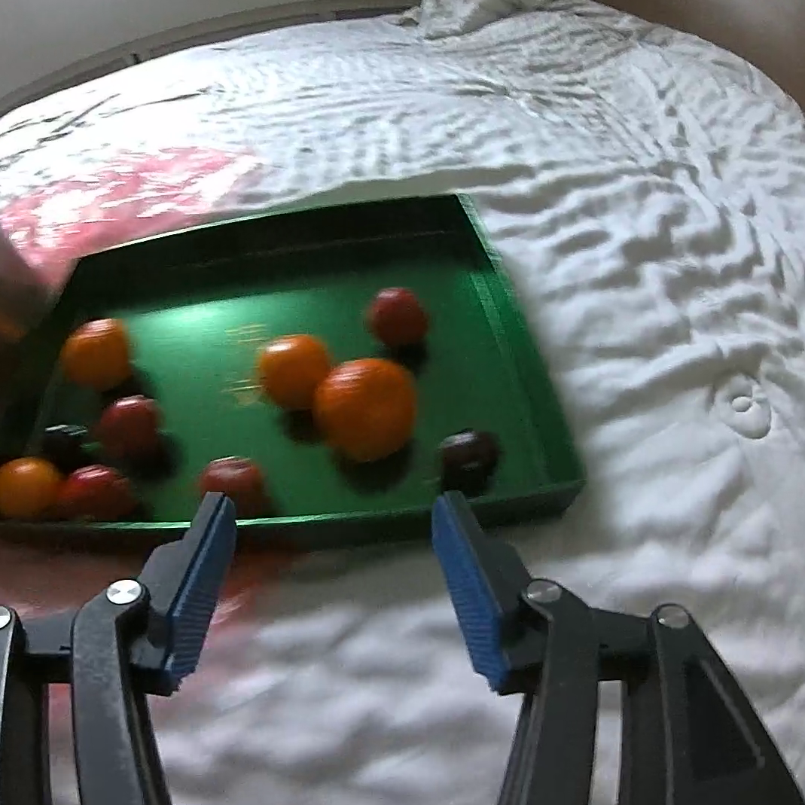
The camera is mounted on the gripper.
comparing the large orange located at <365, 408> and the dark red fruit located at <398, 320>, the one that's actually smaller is the dark red fruit.
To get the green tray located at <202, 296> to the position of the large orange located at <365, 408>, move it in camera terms 10.3cm to the right, 6.9cm down and 11.2cm back.
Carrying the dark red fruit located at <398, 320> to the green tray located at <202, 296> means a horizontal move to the left in the frame.
